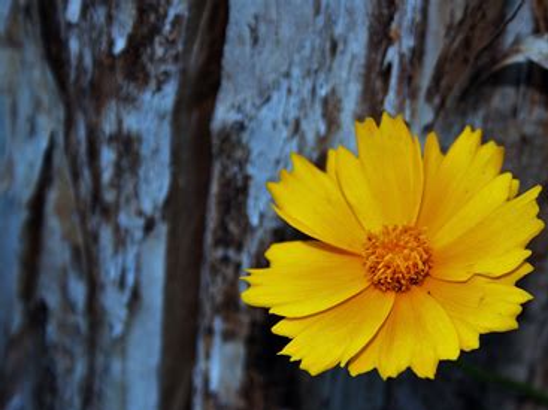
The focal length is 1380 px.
Operator: Pixel (27, 242) or the flower disc florets near (397, 257): which one is farther away from the camera?
Robot: pixel (27, 242)
Operator: Depth estimate for the yellow flower near (397, 254), please.
Robot: 23.9 cm
Operator: depth of the yellow petal near (305, 279)
Robot: 24.1 cm
Operator: Depth of pixel (229, 313) from the viewer?
Robot: 27.0 cm
Operator: Estimate depth: pixel (100, 242).
Robot: 27.3 cm
Operator: Could you estimate how far pixel (173, 227) is from the camera?
Robot: 26.7 cm
